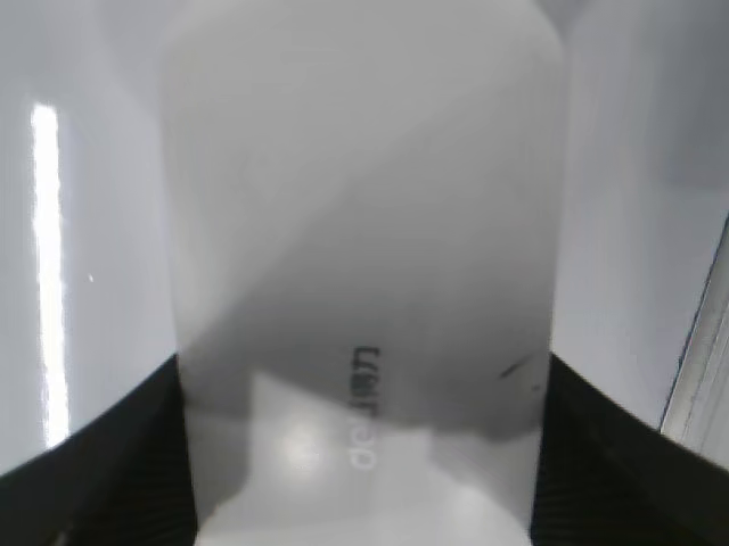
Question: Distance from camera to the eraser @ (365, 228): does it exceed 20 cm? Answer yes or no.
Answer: No

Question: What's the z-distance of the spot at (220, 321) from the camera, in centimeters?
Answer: 8.9 cm

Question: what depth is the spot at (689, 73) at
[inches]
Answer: 7.6 in

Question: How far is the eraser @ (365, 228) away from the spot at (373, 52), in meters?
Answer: 0.025 m

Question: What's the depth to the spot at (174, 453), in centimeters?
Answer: 9.0 cm

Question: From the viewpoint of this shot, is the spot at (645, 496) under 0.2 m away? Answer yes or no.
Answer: Yes

